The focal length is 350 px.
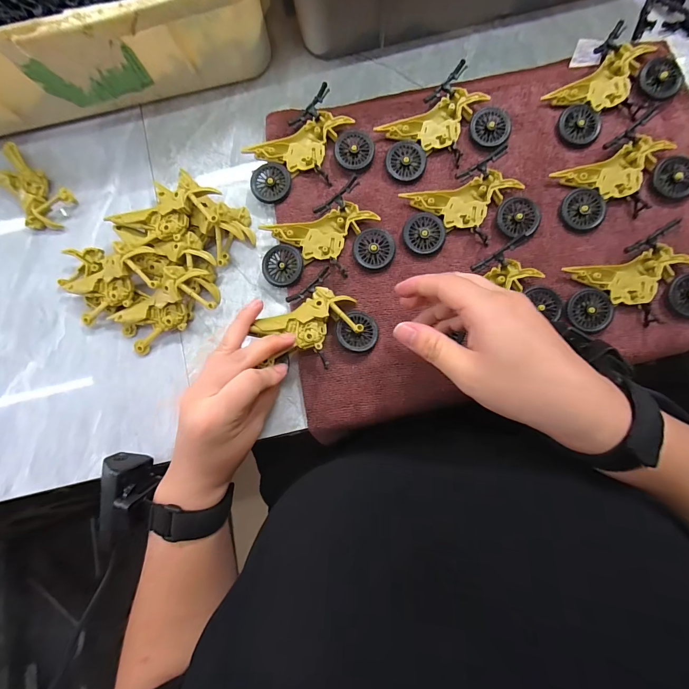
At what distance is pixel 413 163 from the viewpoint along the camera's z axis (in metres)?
0.33

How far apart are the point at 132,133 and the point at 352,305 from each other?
0.29m

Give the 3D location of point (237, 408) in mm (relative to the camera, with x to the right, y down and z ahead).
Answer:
(-74, 44, 240)

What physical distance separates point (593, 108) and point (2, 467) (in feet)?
2.10

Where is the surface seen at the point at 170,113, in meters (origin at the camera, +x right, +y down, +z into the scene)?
(-0.180, -0.238, 0.359)

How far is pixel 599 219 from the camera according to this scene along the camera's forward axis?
1.019 feet

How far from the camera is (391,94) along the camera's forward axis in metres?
0.35

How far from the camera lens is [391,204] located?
328 millimetres

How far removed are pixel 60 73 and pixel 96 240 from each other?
143 mm

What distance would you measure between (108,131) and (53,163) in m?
0.07

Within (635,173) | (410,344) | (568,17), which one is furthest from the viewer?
(568,17)

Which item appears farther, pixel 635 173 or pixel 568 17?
pixel 568 17

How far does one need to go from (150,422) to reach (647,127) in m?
0.54

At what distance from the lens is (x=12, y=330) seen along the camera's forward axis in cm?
33.9

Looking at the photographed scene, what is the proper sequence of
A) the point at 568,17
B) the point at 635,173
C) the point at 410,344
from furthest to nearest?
1. the point at 568,17
2. the point at 635,173
3. the point at 410,344

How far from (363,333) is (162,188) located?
235 mm

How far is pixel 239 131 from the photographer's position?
0.35m

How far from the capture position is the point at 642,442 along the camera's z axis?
18.7 cm

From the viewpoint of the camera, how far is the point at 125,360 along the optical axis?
33.0 cm

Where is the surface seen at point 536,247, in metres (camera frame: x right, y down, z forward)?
(0.174, -0.088, 0.315)

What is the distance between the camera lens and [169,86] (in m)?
0.34

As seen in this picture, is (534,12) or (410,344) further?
(534,12)

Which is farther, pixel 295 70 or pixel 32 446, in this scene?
pixel 295 70
